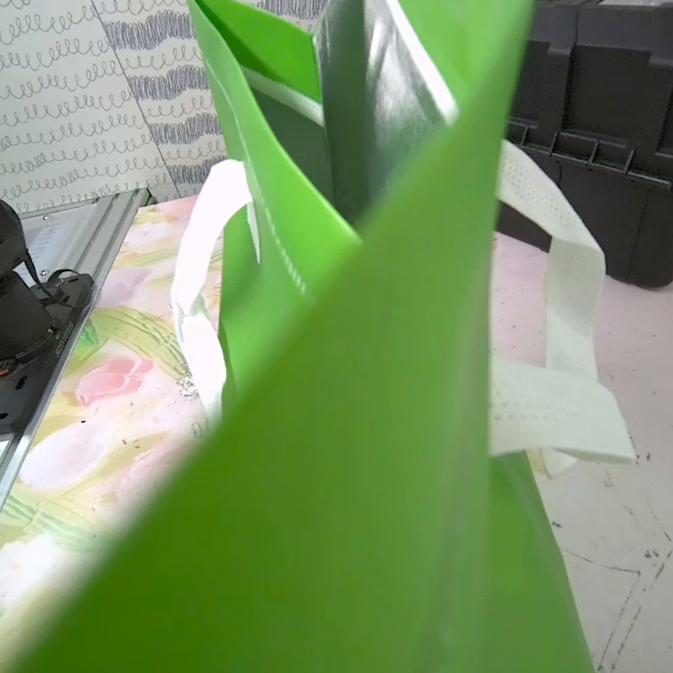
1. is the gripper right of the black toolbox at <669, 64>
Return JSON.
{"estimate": false}
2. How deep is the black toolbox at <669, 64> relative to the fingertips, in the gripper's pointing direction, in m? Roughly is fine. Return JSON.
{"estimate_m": 0.25}
